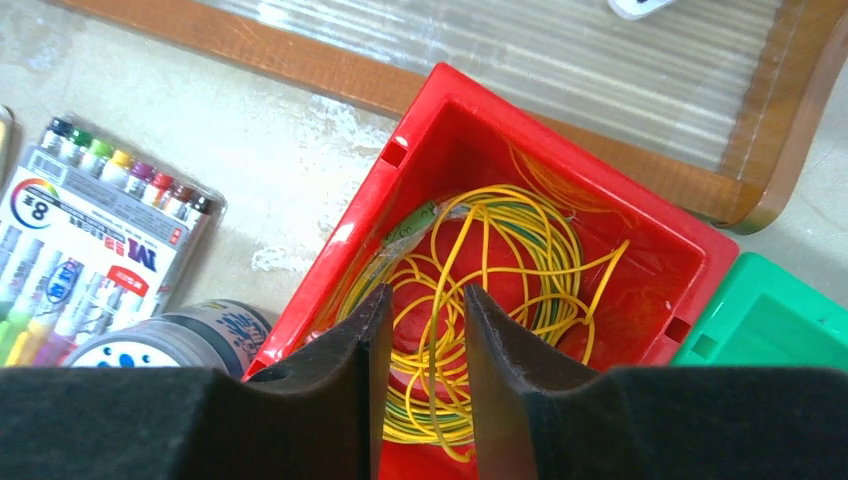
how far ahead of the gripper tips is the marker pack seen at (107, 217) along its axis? Looks like 0.066 m.
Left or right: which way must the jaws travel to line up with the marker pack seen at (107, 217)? Left, as far as I can tell.
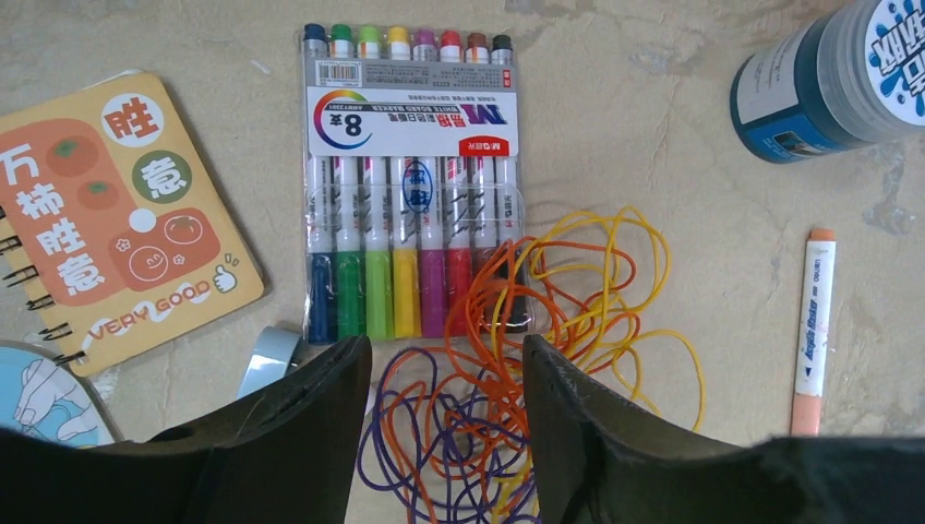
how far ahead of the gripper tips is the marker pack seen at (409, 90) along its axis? Looks like 0.115 m.
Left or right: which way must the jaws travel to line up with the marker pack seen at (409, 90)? Left, as far as I can tell.
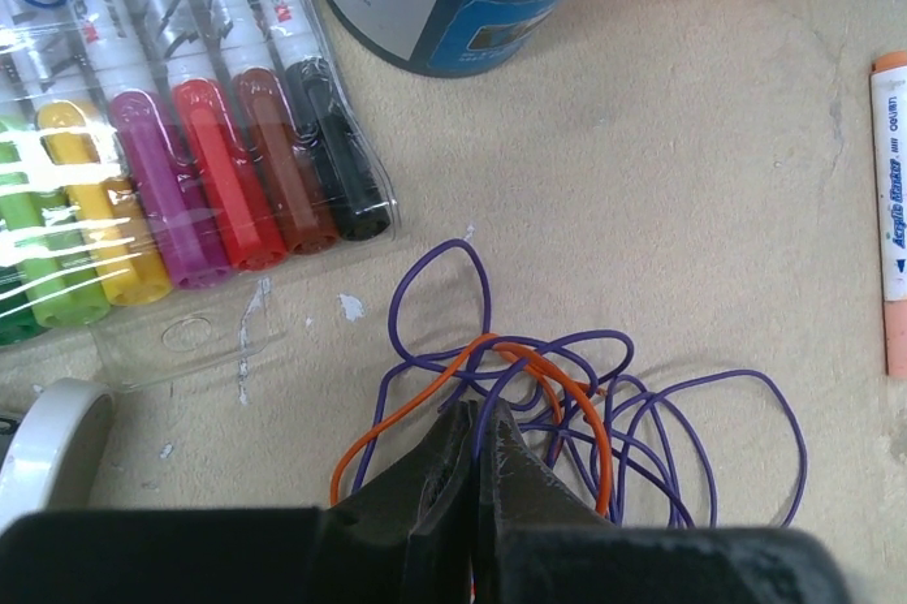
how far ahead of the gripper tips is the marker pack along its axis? Looks like 0.021 m.
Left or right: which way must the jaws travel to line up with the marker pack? Left, as far as I can tell.
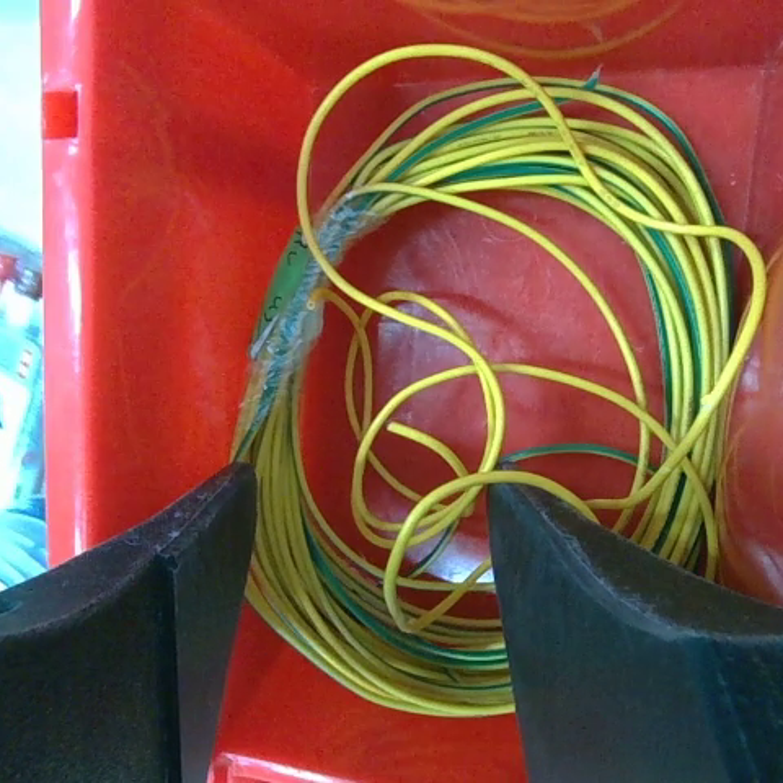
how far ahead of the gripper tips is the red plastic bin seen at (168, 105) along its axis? Looks like 0.032 m.
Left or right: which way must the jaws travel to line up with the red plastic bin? Left, as far as I can tell.
